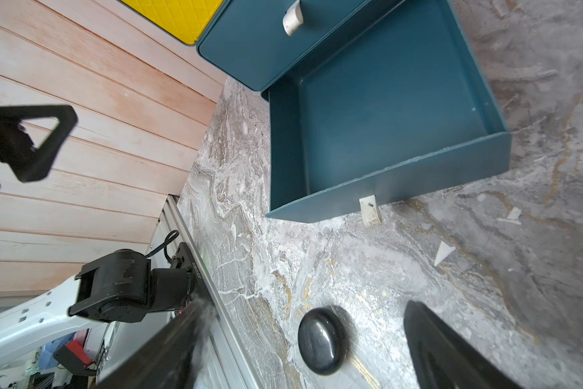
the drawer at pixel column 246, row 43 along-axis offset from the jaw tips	0.174 metres.
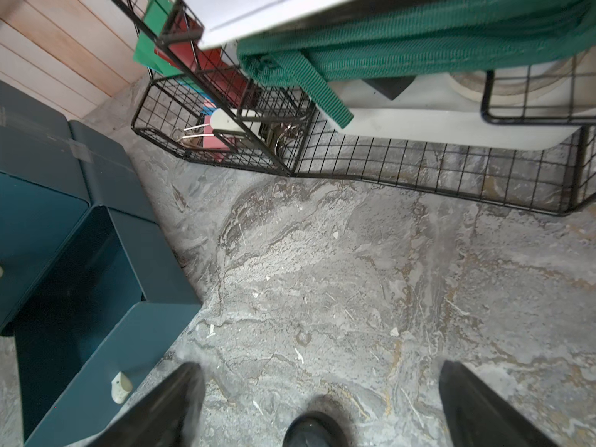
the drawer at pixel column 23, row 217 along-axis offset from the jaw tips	0.155 metres.
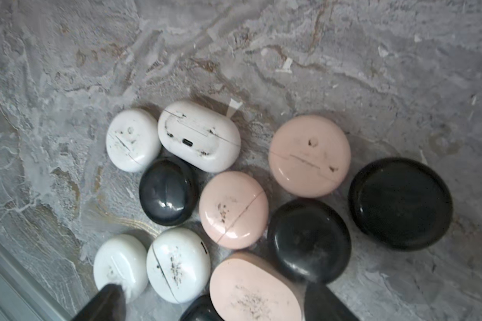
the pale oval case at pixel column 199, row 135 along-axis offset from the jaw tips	0.106 metres.
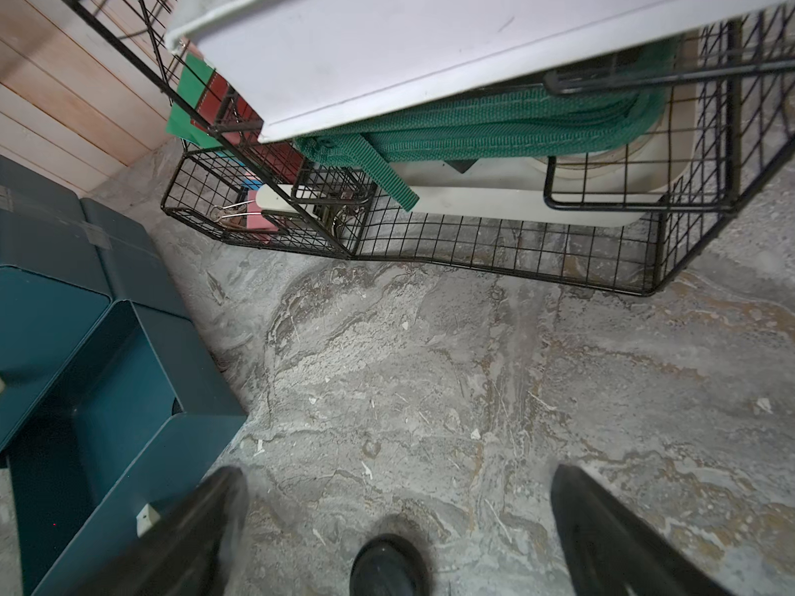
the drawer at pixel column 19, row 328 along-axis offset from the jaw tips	0.156 metres.
